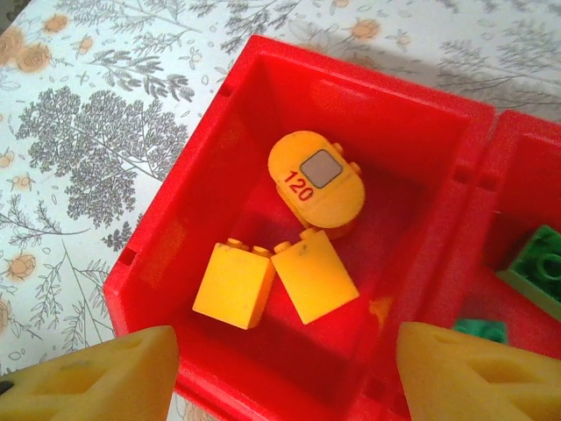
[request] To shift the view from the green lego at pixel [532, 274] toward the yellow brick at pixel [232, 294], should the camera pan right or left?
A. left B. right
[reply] A.
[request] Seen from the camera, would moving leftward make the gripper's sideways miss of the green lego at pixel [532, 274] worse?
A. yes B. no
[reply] A.
